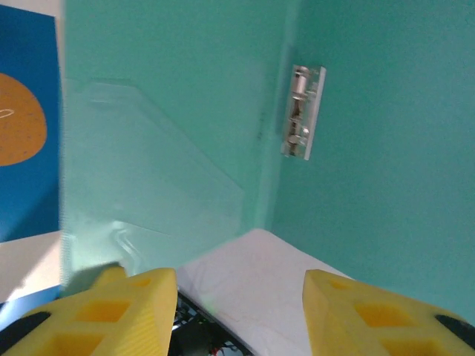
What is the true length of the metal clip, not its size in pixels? 4 inches.
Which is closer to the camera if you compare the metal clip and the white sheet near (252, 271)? The metal clip, by the look of it.
